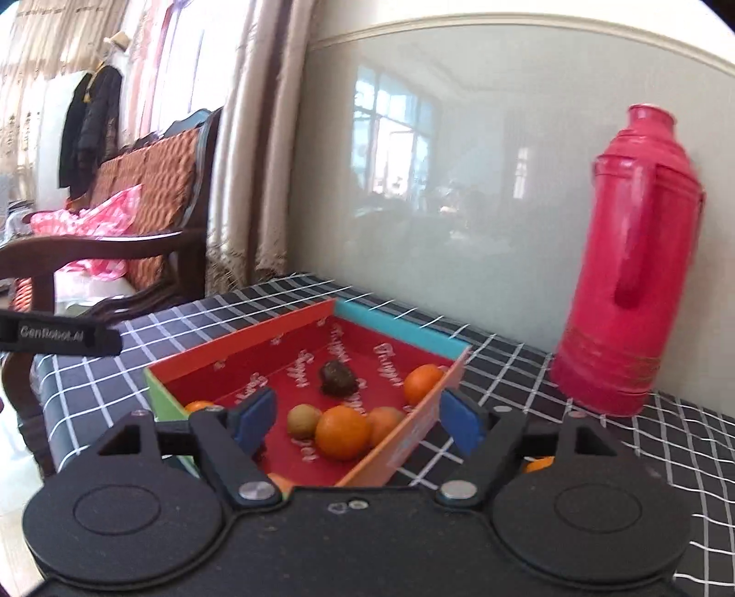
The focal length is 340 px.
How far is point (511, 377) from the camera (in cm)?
37.2
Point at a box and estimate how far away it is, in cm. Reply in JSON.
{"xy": [276, 363], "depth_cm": 33.3}
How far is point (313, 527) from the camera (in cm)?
4.7
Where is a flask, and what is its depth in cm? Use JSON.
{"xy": [630, 262], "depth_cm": 24.2}
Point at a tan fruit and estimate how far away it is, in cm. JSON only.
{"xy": [303, 420], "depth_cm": 24.2}
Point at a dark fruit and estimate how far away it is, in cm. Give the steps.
Pixel: (338, 378)
Edge pixels: (339, 360), (339, 398)
Span in the image = 398 - 360 = 38 px
True span ≈ 3.4 cm
Distance from the camera = focal length · true span / span in the image = 340 · 3.4 / 38 = 30.4 cm
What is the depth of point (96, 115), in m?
1.308
